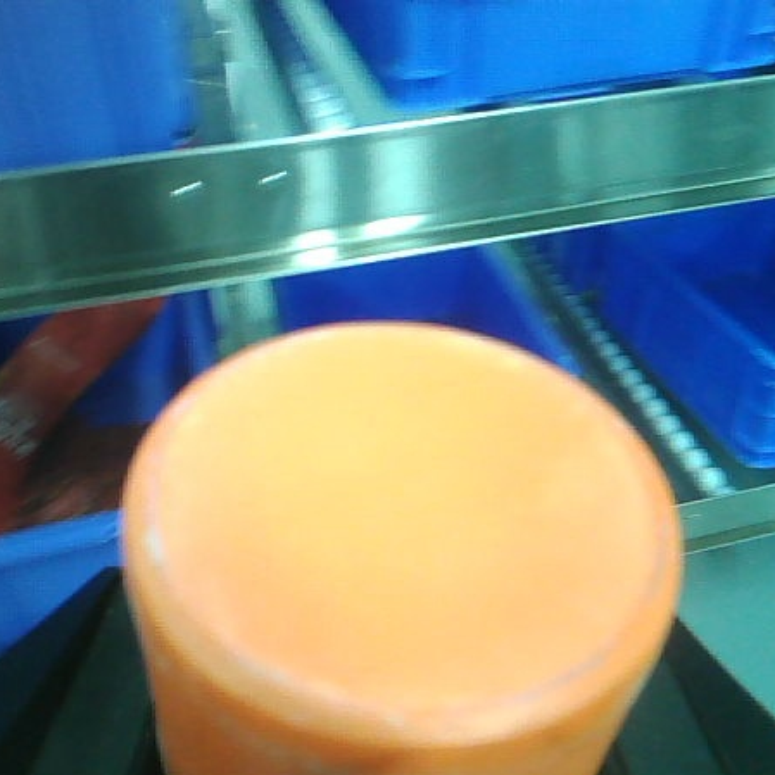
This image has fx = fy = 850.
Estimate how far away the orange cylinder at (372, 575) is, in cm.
7.4
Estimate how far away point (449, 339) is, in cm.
9.3
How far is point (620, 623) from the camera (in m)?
0.070
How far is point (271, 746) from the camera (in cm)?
6.7
